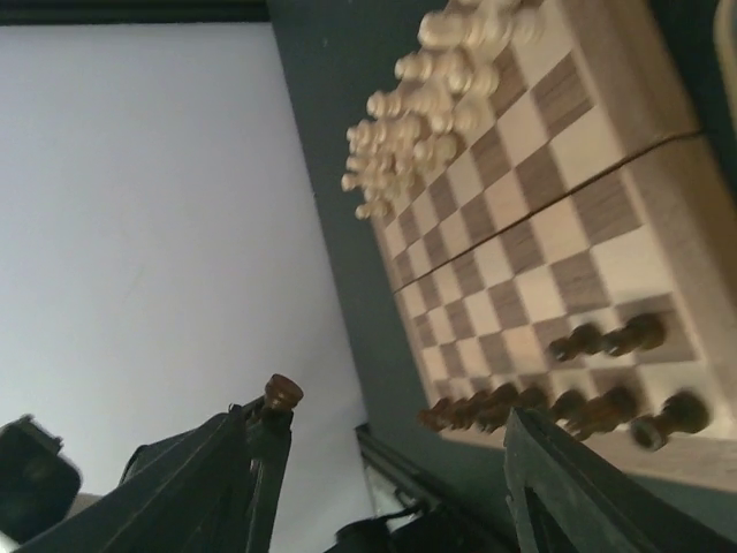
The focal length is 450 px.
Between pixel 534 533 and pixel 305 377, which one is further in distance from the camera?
pixel 305 377

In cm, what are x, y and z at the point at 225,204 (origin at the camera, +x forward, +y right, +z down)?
(72.3, -22.3, -11.8)

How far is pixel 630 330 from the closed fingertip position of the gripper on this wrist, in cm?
15.2

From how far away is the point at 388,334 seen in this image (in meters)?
0.55

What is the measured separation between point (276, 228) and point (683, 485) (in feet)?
2.08

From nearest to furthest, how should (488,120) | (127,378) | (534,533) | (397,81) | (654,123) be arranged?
(534,533)
(654,123)
(488,120)
(397,81)
(127,378)

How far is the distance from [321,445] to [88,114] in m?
0.63

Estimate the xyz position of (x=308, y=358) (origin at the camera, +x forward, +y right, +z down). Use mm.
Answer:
(746, -92, 134)

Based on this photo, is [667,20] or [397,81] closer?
[667,20]

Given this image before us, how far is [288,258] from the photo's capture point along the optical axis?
0.75 meters

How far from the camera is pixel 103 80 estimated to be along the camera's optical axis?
2.220 ft

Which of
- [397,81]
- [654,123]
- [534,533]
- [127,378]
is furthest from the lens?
[127,378]

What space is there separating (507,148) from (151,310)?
588 millimetres

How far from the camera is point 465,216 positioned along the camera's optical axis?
30.8cm

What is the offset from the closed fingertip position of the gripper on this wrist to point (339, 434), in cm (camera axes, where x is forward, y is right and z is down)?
(65.8, -4.4, 22.9)

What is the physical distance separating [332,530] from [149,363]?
0.40 meters

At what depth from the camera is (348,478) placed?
754 millimetres

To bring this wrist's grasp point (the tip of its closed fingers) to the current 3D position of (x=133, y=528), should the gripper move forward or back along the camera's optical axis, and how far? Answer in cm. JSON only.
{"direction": "back", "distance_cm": 4.2}

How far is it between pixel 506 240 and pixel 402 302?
0.17m

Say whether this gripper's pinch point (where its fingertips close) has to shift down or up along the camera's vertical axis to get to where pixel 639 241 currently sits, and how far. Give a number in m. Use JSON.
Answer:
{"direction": "up", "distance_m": 0.049}

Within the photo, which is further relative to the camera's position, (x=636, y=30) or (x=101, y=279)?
(x=101, y=279)

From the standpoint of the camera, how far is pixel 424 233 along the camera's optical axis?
365 millimetres

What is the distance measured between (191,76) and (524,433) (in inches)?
31.30

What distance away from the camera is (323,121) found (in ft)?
1.94

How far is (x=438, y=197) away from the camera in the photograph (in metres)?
0.33

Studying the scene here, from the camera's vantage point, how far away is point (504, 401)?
290mm

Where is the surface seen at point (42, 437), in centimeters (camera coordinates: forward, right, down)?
(19.5, -14.1, 7.0)
